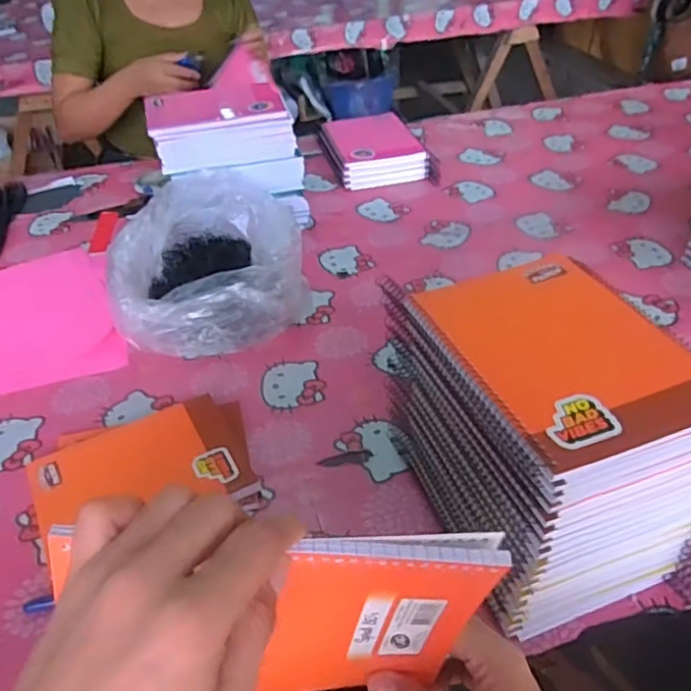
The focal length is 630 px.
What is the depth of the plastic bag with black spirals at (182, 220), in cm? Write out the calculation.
Opposite edges: (106, 264), (302, 264)
Real span ≈ 26.6 cm
Span in the image = 302 - 106 = 196 px
Depth = focal length * real span / span in the image = 630 * 26.6 / 196 = 85.5 cm
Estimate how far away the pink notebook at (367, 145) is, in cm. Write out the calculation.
Opposite edges: (331, 149), (415, 136)
Real span ≈ 16.1 cm
Span in the image = sqrt((415 - 331)^2 + (149 - 136)^2) = 85 px
Depth = focal length * real span / span in the image = 630 * 16.1 / 85 = 119.3 cm
